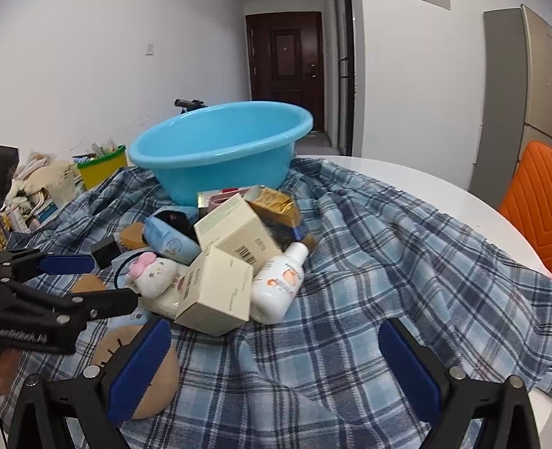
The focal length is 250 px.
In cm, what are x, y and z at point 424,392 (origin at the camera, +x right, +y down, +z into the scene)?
(4.9, 5.3, 5.6)

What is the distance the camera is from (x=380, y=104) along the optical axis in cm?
136.1

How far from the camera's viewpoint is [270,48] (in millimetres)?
3327

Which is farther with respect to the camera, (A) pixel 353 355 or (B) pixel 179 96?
(B) pixel 179 96

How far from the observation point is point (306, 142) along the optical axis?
3.503 meters

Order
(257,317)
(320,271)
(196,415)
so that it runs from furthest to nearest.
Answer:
(320,271), (257,317), (196,415)

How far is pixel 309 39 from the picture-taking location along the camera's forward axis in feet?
10.432

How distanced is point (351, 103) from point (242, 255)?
2.590 metres

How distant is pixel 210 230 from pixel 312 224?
5.95 inches

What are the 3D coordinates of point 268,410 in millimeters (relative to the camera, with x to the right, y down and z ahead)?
(-4, 115, 123)

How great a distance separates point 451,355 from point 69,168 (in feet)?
3.120

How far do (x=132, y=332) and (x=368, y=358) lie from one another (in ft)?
0.636

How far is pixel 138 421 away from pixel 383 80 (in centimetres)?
174.5

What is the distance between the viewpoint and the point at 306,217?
0.353 metres

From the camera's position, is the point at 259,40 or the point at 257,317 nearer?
the point at 257,317

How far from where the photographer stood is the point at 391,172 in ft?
1.695

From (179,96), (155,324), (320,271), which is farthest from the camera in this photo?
(179,96)

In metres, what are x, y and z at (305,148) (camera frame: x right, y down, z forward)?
(0.392, -1.039, 3.265)

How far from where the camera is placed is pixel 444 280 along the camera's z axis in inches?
8.53

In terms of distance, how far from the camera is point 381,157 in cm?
156.2

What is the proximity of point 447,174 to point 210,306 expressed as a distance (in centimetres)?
195.7

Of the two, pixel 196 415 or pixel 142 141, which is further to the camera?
pixel 142 141

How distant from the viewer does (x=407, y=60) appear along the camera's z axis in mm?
1159
